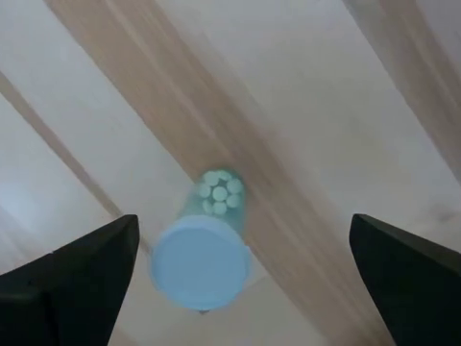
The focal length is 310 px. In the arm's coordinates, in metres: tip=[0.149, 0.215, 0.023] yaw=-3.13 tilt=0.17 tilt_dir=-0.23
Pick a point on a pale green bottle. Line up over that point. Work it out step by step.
Pale green bottle: at (204, 251)
Where the gripper would land: (245, 226)
Gap right in the image ~ -0.009 m
Gap up in the image ~ 0.008 m, ignoring height (the point only appears below the landing spot because of the viewpoint)
Image right, in the arm's axes = (cos(yaw), sin(yaw)) = (cos(-3.13), sin(-3.13)) = (-1.000, -0.012)
Image up, in the arm's axes = (-sin(yaw), cos(yaw)) = (0.012, -1.000)
Move = gap right * image right + gap up * image up = -0.009 * (-1.000, -0.012) + 0.008 * (0.012, -1.000) = (0.009, -0.008) m
New position = tip + move = (0.149, 0.215) + (0.009, -0.008) = (0.158, 0.207) m
Distance to move = sqrt(0.009**2 + (-0.008)**2) = 0.012 m
Already lined up (within 0.02 m)? 0.012 < 0.02, so yes
